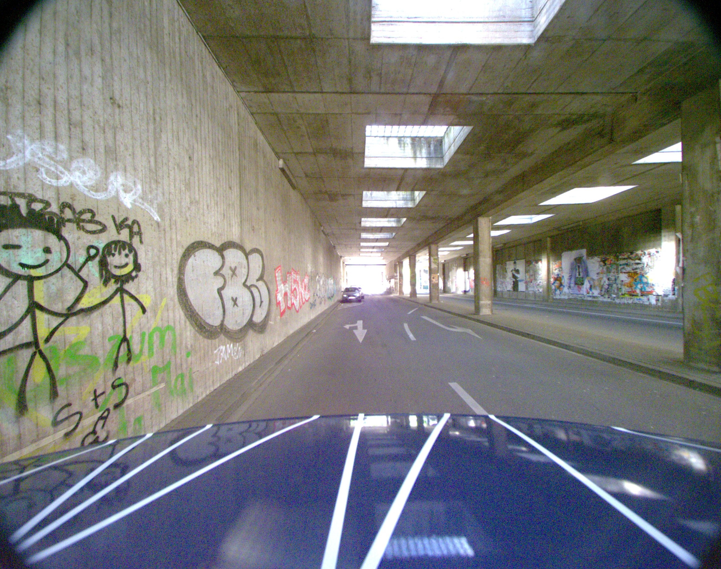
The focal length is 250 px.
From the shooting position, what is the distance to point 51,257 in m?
1.77

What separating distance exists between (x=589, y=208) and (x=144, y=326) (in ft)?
53.2

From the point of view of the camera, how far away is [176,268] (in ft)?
9.70

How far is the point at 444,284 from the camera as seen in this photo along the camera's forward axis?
3982 cm

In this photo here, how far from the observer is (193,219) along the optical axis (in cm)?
328

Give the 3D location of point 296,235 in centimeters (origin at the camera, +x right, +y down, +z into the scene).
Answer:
(-225, -179, 869)

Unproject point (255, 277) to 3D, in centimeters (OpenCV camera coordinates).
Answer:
(-218, -19, 517)

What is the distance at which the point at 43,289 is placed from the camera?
1704mm

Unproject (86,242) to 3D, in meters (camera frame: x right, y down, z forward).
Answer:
(-2.18, -0.36, 2.00)

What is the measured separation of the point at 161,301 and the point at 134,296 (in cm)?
33

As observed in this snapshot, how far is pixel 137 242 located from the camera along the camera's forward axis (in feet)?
8.09

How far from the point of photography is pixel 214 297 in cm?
373

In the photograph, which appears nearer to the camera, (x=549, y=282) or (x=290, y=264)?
(x=290, y=264)

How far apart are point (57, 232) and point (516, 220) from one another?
17.6m

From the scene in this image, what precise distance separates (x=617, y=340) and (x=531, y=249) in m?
15.2

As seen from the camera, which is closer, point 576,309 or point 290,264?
point 290,264

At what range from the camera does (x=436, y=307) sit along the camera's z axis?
1560 centimetres

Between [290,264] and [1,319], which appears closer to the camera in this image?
[1,319]

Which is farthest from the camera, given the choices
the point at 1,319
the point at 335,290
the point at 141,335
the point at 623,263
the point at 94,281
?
the point at 335,290

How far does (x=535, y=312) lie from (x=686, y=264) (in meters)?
10.1

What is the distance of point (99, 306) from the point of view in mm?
2072

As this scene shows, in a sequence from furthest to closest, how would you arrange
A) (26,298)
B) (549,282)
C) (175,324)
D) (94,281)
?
(549,282) > (175,324) > (94,281) > (26,298)

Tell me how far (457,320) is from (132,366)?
10423mm
